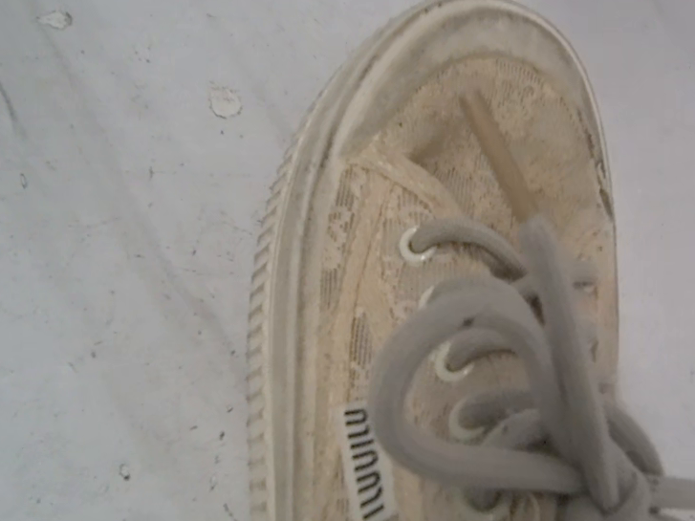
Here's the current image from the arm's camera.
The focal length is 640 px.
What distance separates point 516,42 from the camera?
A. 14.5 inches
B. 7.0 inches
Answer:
B
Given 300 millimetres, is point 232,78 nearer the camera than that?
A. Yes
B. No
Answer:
A
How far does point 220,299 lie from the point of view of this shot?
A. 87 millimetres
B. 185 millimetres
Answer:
B
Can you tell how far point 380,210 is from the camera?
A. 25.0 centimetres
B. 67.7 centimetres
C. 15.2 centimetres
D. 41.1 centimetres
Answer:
C
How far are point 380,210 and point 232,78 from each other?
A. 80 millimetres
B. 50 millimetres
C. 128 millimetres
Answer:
A
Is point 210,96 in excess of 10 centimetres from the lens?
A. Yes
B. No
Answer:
A
